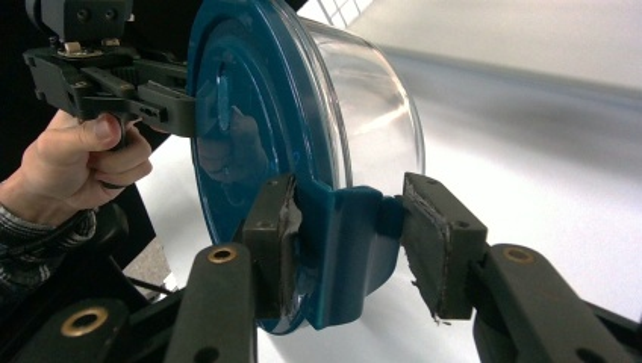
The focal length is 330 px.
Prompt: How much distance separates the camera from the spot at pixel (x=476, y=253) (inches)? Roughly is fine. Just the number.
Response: 3

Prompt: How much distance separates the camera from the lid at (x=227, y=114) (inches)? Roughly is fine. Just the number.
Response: 6

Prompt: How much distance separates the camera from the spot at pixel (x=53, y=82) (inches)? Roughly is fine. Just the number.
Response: 8

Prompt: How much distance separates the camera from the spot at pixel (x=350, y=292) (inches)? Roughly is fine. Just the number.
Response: 4

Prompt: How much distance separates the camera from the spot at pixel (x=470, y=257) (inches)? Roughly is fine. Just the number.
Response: 3

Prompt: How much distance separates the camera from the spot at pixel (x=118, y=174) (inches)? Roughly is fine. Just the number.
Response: 10

